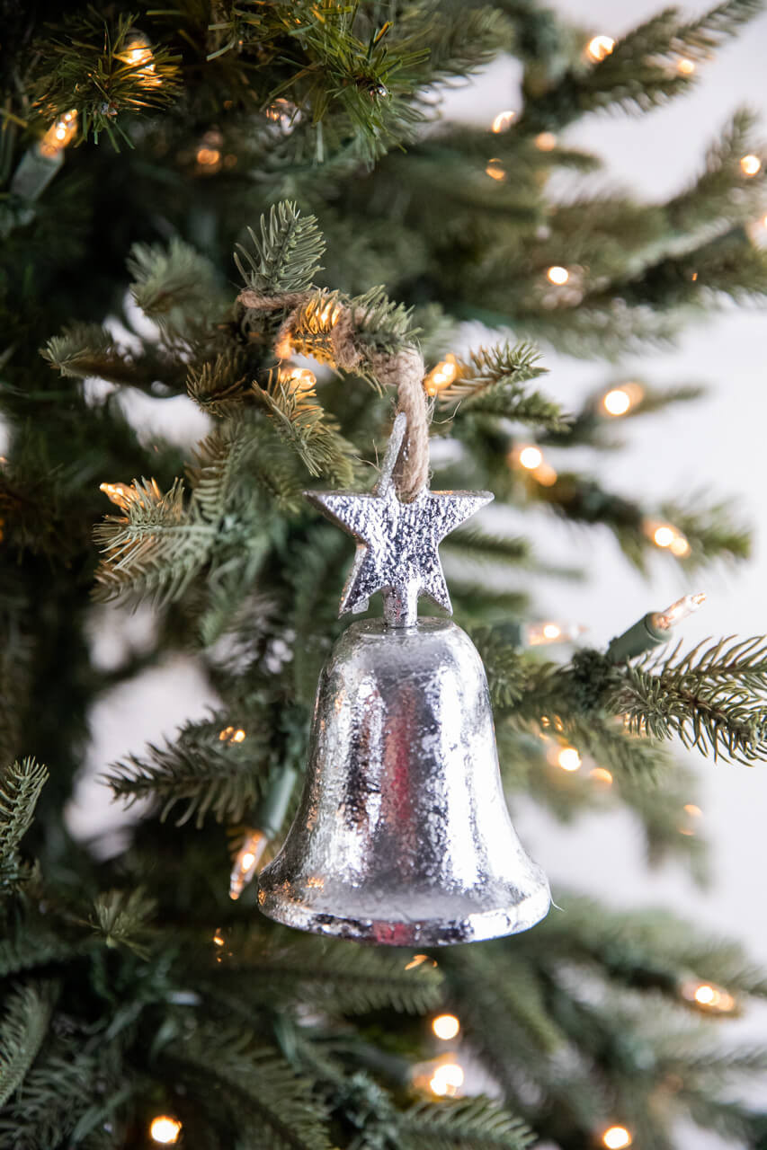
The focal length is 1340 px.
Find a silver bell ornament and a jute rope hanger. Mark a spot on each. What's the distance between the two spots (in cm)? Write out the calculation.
Silver bell ornament: pixel (401, 756), depth ≈ 37.4 cm
Jute rope hanger: pixel (385, 373), depth ≈ 35.3 cm
Offset in the image plane ≈ 10.4 cm
Depth offset = 37.4 - 35.3 = 2.1 cm
Total distance = √(offset in the image plane² + depth offset²) = √(10.4² + 2.1²) = 10.6 cm
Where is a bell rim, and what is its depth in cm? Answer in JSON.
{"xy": [413, 927], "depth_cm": 35.5}
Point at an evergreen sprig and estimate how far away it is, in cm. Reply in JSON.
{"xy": [282, 252], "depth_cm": 34.7}
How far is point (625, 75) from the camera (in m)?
0.490
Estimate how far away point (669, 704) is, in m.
0.386
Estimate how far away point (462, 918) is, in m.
0.360
